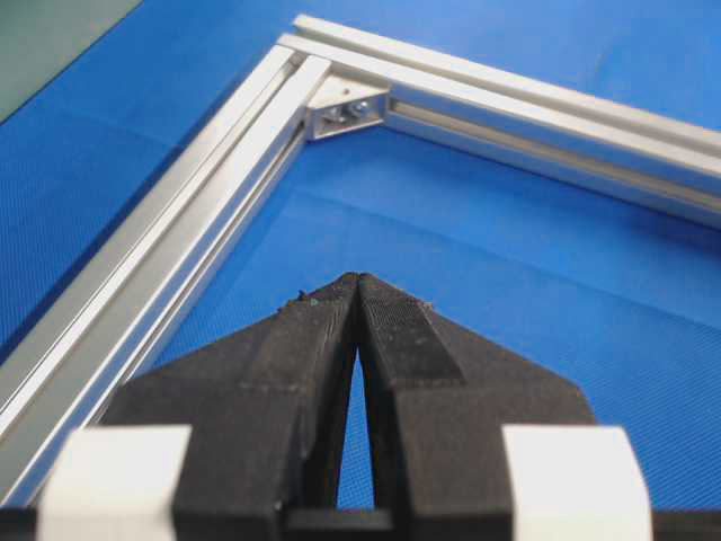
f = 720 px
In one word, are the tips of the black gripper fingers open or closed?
Closed
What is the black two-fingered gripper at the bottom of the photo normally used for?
Grasping and holding objects
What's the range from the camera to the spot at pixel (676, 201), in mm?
around 306 mm
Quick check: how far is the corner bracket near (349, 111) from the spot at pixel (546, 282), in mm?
around 118 mm
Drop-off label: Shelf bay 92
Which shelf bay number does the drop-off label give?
Shelf bay 92
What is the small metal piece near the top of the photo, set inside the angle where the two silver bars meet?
It is a metal corner bracket.
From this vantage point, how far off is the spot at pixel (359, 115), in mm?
around 332 mm
